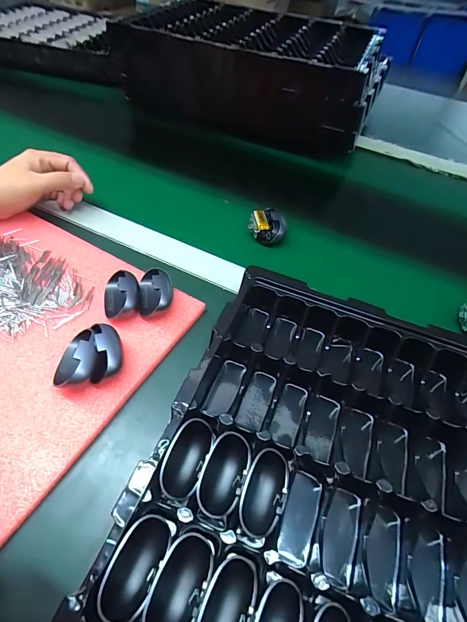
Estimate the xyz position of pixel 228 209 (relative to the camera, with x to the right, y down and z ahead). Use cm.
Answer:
(-0.7, -15.7, 53.2)

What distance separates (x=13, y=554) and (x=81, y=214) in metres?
0.38

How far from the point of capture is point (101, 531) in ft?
0.82

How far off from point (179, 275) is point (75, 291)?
0.12m

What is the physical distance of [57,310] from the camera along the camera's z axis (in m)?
0.36

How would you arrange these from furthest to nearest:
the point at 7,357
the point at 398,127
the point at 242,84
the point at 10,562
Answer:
the point at 398,127, the point at 242,84, the point at 7,357, the point at 10,562

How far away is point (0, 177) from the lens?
39.4 cm

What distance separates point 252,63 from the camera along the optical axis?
59.4 cm

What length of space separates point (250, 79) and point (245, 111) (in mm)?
101

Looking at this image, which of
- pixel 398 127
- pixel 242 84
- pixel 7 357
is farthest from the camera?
pixel 398 127

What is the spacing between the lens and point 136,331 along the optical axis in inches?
13.39

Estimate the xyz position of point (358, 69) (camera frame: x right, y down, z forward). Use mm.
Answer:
(203, -392, 555)

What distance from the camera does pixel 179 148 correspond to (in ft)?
2.48

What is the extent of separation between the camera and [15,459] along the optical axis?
0.27 metres

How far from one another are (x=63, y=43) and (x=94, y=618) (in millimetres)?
1018

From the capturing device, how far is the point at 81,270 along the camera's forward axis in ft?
1.28

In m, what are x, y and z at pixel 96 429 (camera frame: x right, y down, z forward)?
(-0.115, 0.100, 0.288)

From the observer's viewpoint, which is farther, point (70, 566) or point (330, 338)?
point (330, 338)

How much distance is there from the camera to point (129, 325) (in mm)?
343

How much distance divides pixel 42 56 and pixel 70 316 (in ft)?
2.49

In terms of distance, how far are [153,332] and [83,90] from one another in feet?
2.20

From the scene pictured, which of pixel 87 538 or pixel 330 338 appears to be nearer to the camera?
pixel 87 538

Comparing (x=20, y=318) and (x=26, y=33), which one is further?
(x=26, y=33)
